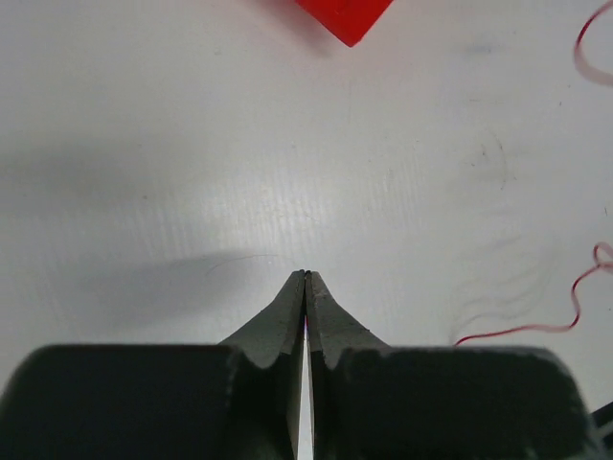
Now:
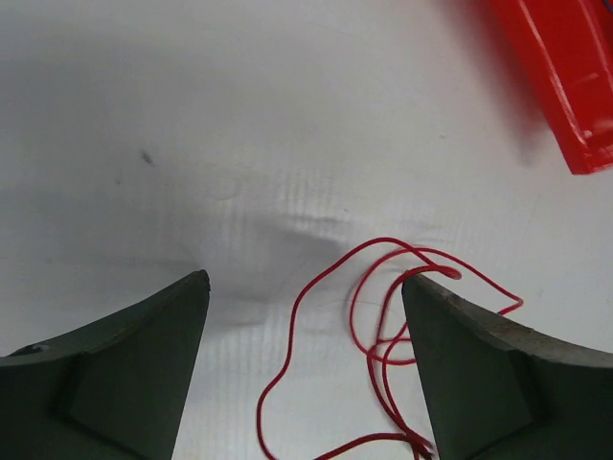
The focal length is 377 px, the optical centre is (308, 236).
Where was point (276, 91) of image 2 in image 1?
[24, 53]
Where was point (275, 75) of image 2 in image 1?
[17, 38]
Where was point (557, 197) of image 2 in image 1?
[371, 78]
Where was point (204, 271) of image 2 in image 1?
moved
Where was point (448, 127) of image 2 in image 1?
[221, 42]
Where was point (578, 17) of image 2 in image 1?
out of view
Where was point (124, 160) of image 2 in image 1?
out of view
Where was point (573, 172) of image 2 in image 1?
[349, 45]
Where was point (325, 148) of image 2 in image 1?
[97, 93]
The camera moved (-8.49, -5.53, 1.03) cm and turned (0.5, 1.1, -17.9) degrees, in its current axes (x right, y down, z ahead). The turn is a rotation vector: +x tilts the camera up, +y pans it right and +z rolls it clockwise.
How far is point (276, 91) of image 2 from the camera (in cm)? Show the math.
Same point in image 1: (24, 53)
Lens distortion: small
Corrected for the turn = (24, 53) rotated by (-0.5, -1.1, 17.9) degrees = (85, -25)
Shift in x = 85 - 276 = -191 px
Pixels from centre = 85 - 308 = -223 px
Depth = (focal length * move right - pixels from centre * move ahead) / shift = (377 * (-8.49) - (-223) * 1.03) / (-191) = (-3200.73 - (-229.69)) / (-191) = -2971.04 / (-191) = 15.6 cm
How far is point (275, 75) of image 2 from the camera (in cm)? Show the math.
Same point in image 1: (17, 38)
Lens distortion: small
Corrected for the turn = (17, 38) rotated by (-0.5, -1.1, 17.9) degrees = (83, -42)
Shift in x = 83 - 275 = -192 px
Pixels from centre = 83 - 308 = -225 px
Depth = (focal length * move right - pixels from centre * move ahead) / shift = (377 * (-8.49) - (-225) * 1.03) / (-192) = (-3200.73 - (-231.75)) / (-192) = -2968.98 / (-192) = 15.5 cm
